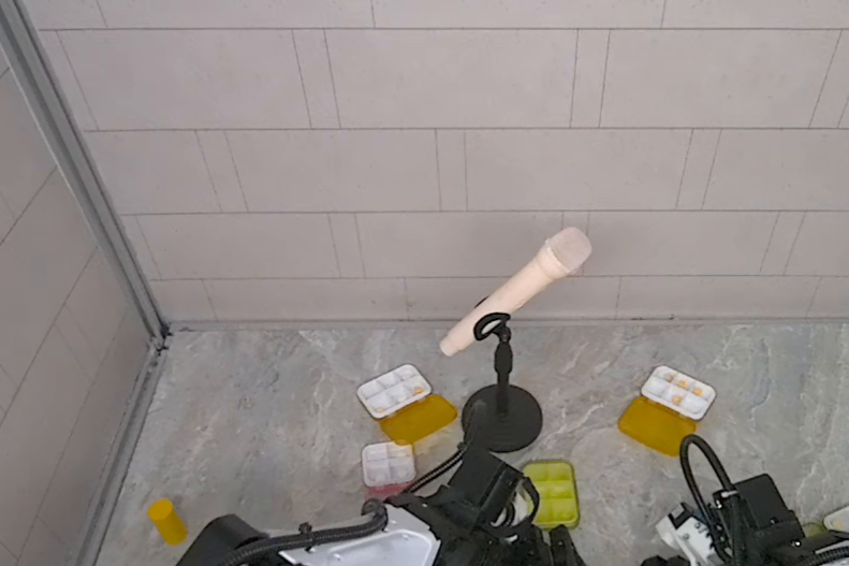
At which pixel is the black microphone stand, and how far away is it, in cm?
(503, 417), 109.9 cm
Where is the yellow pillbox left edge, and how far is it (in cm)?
(175, 521), 98.7 cm
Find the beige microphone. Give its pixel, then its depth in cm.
(570, 250), 87.3 cm
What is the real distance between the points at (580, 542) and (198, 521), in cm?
48.3
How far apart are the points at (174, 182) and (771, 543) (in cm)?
88.7
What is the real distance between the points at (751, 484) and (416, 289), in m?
0.634
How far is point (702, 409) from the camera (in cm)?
110.9
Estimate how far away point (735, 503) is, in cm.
76.8
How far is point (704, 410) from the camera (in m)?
1.111
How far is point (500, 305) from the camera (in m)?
0.933
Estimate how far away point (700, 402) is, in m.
1.116
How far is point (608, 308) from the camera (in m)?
1.242
